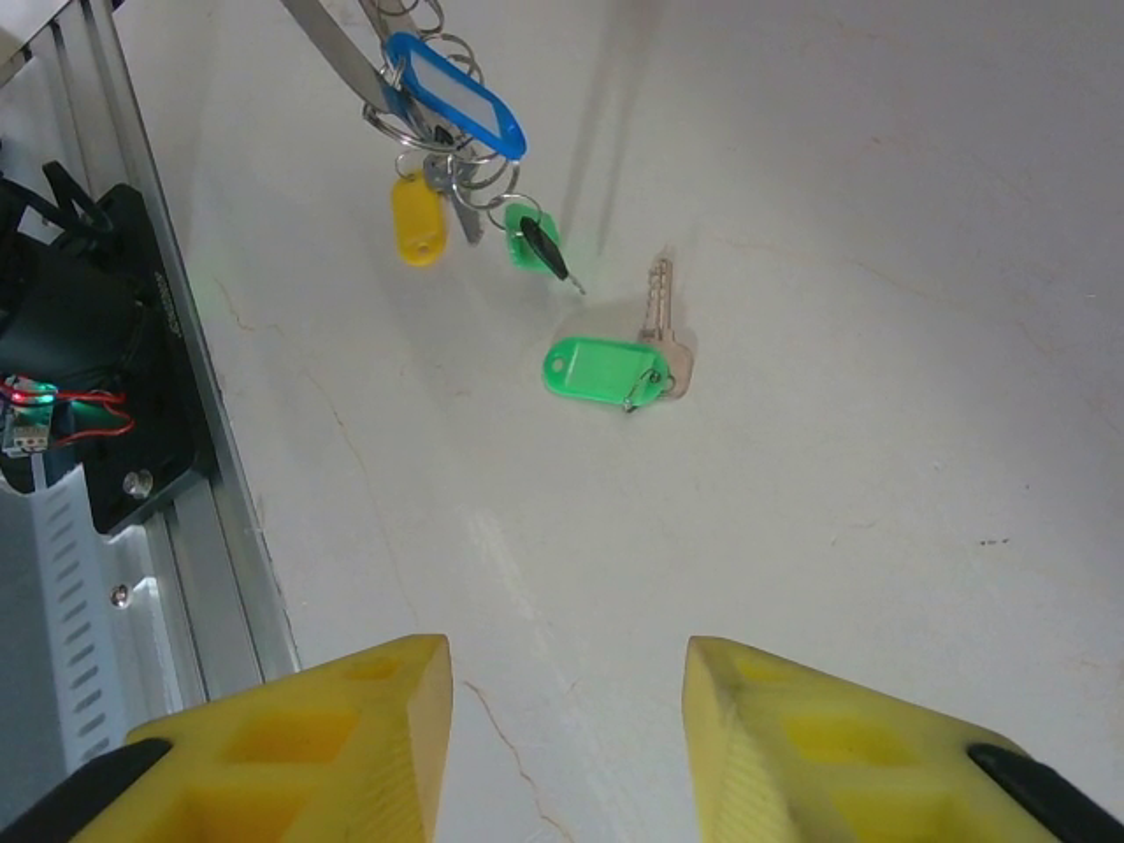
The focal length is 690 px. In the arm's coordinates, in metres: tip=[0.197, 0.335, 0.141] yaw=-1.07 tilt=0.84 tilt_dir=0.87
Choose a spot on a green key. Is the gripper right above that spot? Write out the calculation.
Green key: at (619, 373)
Where the gripper would land: (722, 650)
Gap right in the image ≈ -0.030 m
Gap up in the image ≈ 0.092 m
Image right, in the arm's axes = (cos(yaw), sin(yaw)) = (cos(-1.07), sin(-1.07)) = (0.480, -0.877)
Image up, in the arm's axes = (-sin(yaw), cos(yaw)) = (0.877, 0.480)
Move = gap right × image right + gap up × image up = -0.030 × (0.480, -0.877) + 0.092 × (0.877, 0.480) = (0.066, 0.070) m
New position = tip + move = (0.197, 0.335) + (0.066, 0.070) = (0.263, 0.405) m
Distance to move = √(0.066² + 0.070²) = 0.096 m
Lined up (within 0.02 m)? 0.096 ≥ 0.02, so no
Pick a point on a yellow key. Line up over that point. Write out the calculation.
Yellow key: at (418, 220)
Where the gripper would land: (722, 650)
Gap right in the image ≈ -0.118 m
Gap up in the image ≈ 0.174 m
Image right, in the arm's axes = (cos(yaw), sin(yaw)) = (cos(-1.07), sin(-1.07)) = (0.480, -0.877)
Image up, in the arm's axes = (-sin(yaw), cos(yaw)) = (0.877, 0.480)
Move = gap right × image right + gap up × image up = -0.118 × (0.480, -0.877) + 0.174 × (0.877, 0.480) = (0.096, 0.187) m
New position = tip + move = (0.197, 0.335) + (0.096, 0.187) = (0.293, 0.522) m
Distance to move = √(0.096² + 0.187²) = 0.210 m
Lined up before moving (within 0.02 m)? 0.210 ≥ 0.02, so no
